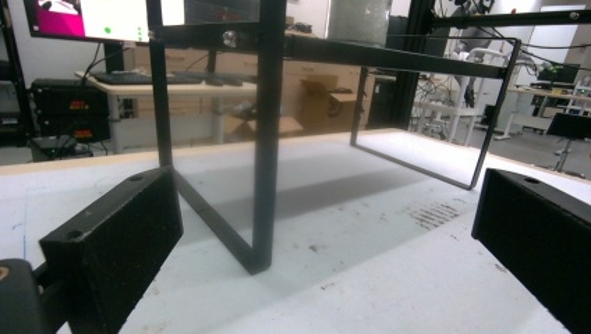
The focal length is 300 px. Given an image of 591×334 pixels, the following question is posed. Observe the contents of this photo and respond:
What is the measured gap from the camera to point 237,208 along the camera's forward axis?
0.280 m

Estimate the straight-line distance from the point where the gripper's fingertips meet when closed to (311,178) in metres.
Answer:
0.254

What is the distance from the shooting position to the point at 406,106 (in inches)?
57.96

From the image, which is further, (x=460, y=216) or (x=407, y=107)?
(x=407, y=107)

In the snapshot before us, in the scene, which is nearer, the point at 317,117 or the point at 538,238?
the point at 538,238

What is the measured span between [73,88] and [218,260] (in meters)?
2.624

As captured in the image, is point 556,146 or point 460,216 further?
point 556,146

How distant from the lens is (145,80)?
4.260 feet

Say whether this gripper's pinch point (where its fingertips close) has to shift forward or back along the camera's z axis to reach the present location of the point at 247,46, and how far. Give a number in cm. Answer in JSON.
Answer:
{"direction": "forward", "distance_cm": 4.1}

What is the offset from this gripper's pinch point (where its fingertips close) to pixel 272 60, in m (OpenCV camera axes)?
(-0.021, -0.061, 0.038)

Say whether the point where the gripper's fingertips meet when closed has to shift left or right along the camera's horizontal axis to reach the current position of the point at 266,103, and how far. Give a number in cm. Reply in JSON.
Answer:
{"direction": "left", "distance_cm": 2.5}

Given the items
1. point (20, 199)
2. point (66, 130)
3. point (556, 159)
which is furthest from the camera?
point (556, 159)

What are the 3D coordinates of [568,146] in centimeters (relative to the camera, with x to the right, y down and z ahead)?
(243.8, -18.7, 269.1)

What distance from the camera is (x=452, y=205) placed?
336mm

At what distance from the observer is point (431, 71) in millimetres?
255

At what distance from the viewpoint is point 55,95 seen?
215.2 centimetres

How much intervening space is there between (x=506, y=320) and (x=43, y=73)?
3.225 m

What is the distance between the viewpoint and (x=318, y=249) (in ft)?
0.762

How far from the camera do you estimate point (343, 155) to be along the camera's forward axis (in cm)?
46.9

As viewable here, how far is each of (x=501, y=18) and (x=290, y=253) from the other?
1314 millimetres

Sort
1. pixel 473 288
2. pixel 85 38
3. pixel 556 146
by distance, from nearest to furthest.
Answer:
pixel 473 288, pixel 85 38, pixel 556 146

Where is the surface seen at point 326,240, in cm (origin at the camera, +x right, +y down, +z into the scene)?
(2.5, 5.9, 24.6)

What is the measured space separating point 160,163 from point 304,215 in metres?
0.181

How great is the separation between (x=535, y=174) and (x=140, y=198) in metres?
0.597

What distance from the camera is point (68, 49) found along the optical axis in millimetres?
2472

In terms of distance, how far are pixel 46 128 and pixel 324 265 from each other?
273.2 centimetres

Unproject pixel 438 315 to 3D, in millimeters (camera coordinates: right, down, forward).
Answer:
(86, 90, 182)
